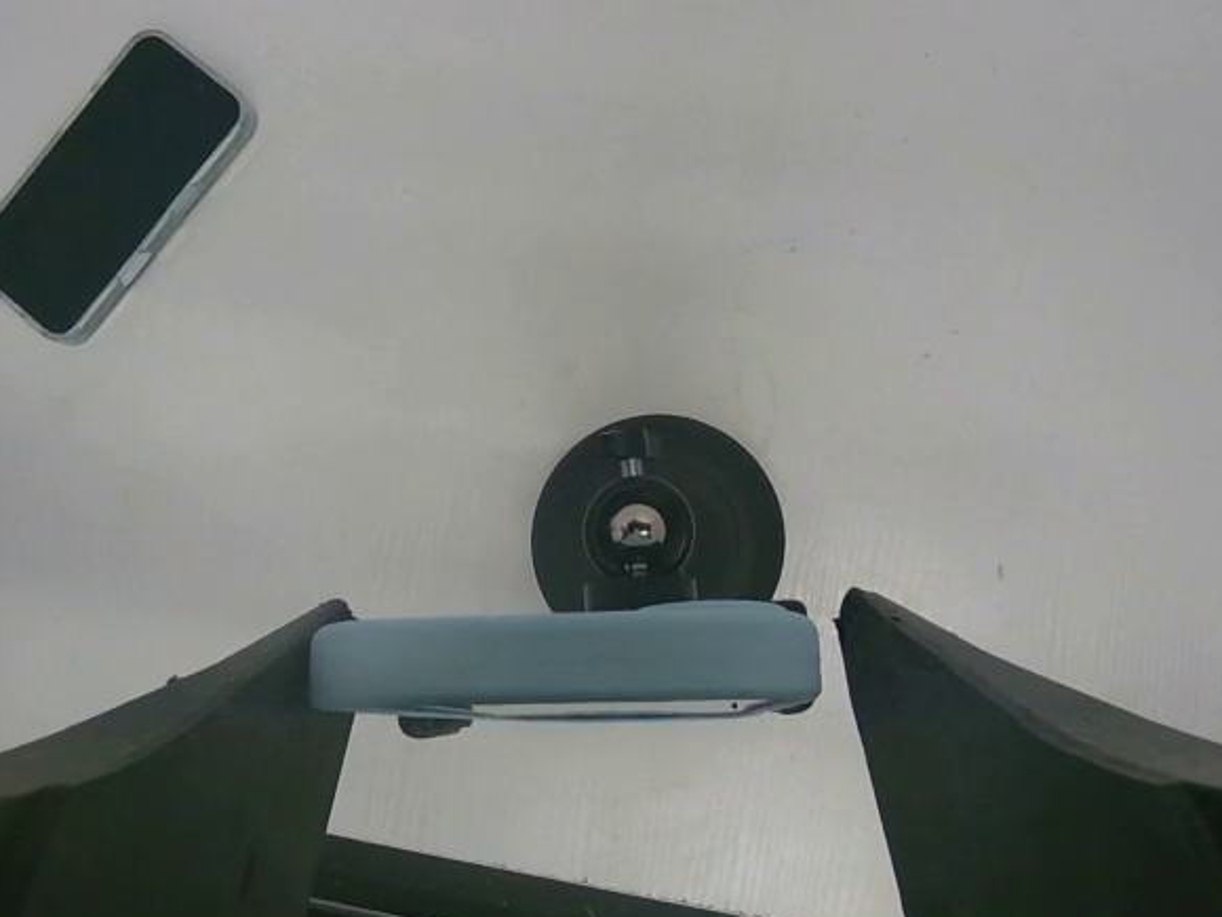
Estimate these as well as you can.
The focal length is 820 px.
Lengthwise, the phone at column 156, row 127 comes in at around 148 mm.
